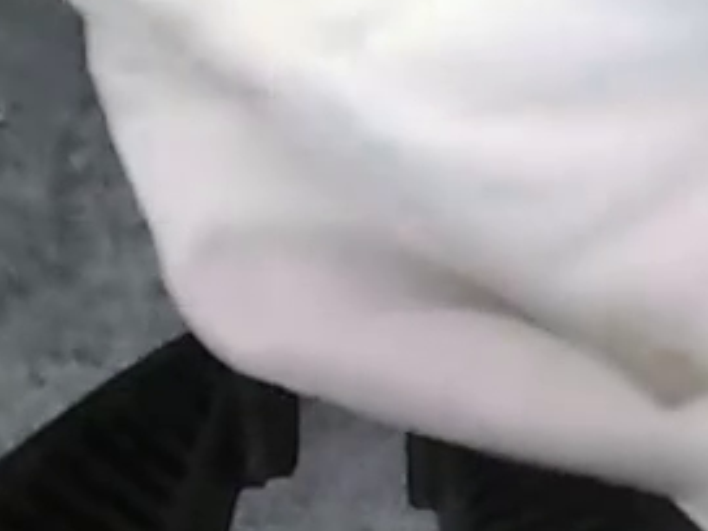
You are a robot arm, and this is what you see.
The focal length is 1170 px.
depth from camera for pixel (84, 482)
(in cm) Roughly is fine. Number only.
10

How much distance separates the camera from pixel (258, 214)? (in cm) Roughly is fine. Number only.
10

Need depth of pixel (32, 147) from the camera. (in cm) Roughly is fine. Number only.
11

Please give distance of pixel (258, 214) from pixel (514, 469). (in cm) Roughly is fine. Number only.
3

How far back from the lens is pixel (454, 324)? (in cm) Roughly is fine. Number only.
11

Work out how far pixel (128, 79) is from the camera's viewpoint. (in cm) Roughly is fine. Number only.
10

